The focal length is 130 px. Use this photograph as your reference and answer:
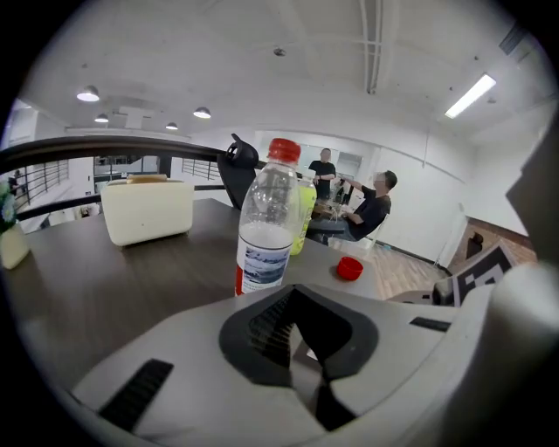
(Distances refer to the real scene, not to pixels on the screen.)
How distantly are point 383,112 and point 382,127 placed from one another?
1.177ft

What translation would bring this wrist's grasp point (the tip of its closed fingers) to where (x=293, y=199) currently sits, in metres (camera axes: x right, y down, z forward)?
(-0.004, -0.073, 0.014)

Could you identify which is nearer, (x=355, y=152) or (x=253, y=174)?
(x=253, y=174)

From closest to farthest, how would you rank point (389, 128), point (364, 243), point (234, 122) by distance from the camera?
1. point (364, 243)
2. point (389, 128)
3. point (234, 122)

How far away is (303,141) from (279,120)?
153.1cm

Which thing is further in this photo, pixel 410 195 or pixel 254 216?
pixel 410 195

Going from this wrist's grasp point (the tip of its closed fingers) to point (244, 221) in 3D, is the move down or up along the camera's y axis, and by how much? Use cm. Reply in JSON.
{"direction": "up", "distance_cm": 5.2}

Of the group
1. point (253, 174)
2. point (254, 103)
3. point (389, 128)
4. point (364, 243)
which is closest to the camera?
point (253, 174)

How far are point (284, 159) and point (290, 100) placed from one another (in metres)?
3.640

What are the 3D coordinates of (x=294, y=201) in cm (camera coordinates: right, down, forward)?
(0.5, -1.8, 12.5)

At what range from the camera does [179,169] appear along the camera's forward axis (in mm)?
4016

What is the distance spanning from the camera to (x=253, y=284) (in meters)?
0.128

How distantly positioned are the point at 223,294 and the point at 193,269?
78 mm

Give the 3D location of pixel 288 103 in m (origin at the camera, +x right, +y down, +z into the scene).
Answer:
(-0.032, -2.768, 2.504)

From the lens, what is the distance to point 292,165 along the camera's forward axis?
0.386 ft

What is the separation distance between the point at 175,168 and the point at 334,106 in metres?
5.513

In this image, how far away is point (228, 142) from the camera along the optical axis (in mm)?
3399

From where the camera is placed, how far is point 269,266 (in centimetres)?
12.2

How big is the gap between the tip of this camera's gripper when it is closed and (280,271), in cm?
3.1

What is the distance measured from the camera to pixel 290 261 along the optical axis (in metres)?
0.298

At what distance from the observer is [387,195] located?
1.120m

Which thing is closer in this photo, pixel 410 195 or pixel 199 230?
pixel 199 230

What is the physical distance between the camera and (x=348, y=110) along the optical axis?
212.2 cm

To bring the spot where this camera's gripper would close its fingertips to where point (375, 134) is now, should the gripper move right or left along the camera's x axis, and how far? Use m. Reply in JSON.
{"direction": "right", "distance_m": 1.683}

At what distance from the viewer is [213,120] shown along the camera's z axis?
10.604ft

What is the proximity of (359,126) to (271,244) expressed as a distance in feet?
10.311

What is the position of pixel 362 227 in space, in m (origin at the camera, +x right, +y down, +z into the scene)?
(0.740, 0.072, 1.238)
